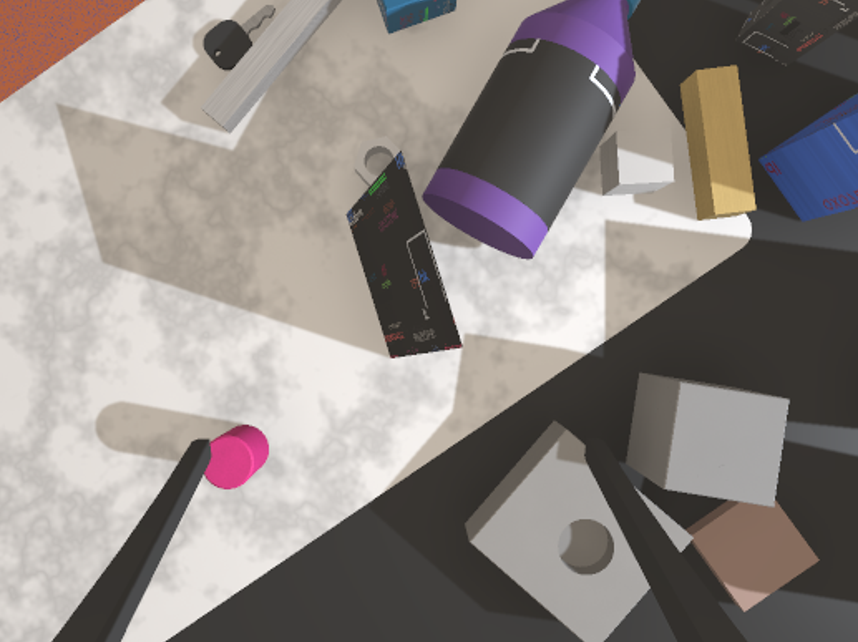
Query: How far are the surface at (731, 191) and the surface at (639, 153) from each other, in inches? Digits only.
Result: 2
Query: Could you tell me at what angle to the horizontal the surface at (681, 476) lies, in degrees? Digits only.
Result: 0
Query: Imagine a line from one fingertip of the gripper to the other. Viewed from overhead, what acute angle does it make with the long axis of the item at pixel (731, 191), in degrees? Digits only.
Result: 84
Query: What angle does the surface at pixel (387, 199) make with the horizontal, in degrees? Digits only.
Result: 69
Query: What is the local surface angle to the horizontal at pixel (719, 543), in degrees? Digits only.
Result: 0
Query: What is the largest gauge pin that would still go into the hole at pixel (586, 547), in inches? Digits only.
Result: 1
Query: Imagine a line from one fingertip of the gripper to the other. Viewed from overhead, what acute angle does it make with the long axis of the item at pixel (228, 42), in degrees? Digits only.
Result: 39
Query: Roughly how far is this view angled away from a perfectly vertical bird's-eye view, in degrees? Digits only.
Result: 1
